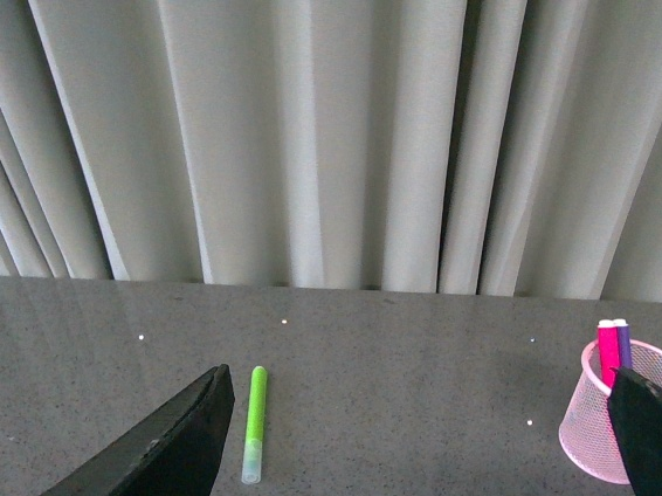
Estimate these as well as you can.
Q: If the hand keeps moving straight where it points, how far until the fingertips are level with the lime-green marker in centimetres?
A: 25.3
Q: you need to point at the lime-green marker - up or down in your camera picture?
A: down
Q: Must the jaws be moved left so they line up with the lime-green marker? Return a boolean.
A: true
